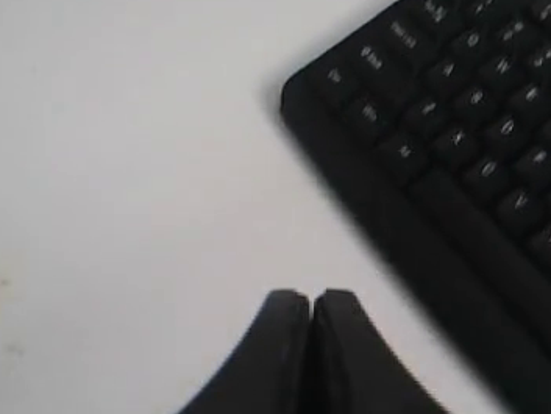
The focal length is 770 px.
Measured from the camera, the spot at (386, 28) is 0.349 meters away.
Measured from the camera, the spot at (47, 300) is 0.326 meters away.
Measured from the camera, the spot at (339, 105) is 0.338 meters away.
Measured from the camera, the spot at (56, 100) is 0.368 meters away.
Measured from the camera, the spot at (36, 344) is 0.318 meters away.
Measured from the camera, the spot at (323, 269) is 0.322 meters away.
